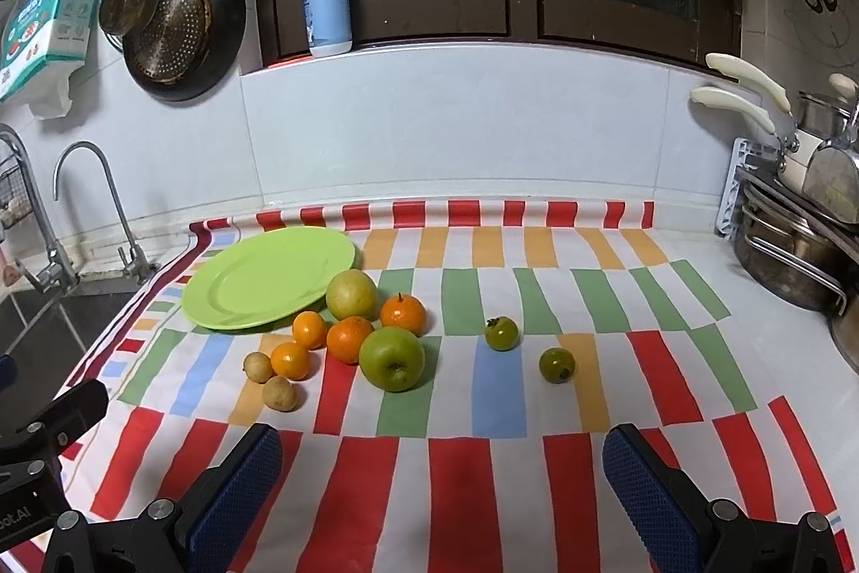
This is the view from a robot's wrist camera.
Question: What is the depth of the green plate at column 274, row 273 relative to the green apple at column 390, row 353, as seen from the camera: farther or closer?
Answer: farther

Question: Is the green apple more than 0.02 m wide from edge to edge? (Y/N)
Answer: Y

